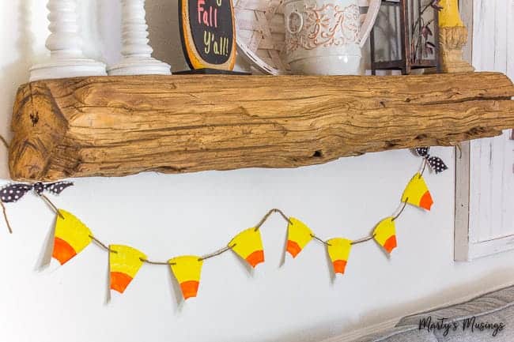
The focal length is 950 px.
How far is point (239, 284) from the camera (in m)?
2.758
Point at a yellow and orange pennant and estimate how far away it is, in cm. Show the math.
Location: (69, 237)
Edges: (65, 263), (72, 214)
Size in the image = sqrt((72 - 65)^2 + (263 - 214)^2) = 49 px
Physical size: about 12.7 cm
Distance = focal length * physical size / size in the image = 950 * 12.7 / 49 = 246.2 cm
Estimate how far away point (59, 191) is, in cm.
241.6
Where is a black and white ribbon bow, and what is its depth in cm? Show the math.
Location: (431, 159)
Edges: (417, 148), (444, 170)
Size in the image = sqrt((444 - 417)^2 + (170 - 148)^2) = 35 px
Physical size: about 11.8 cm
Distance = focal length * physical size / size in the image = 950 * 11.8 / 35 = 320.3 cm
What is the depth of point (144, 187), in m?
2.559
